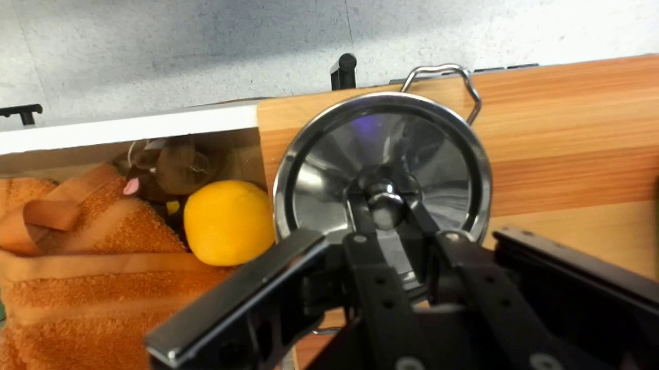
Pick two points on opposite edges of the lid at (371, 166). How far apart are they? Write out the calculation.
True size ≈ 9.4 cm
Opposite edges: (279, 169), (488, 164)
Apparent size = √((488 − 279)² + (169 − 164)²) = 209 px
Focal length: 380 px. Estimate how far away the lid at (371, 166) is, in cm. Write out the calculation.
Depth = focal length × true size ÷ apparent size = 380 × 9.4 ÷ 209 = 17.1 cm
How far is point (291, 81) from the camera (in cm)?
81.5
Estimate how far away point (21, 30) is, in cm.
80.2
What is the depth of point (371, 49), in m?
0.804
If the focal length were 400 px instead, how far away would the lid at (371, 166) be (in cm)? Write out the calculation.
Depth = focal length × true size ÷ apparent size = 400 × 9.4 ÷ 209 = 18.0 cm
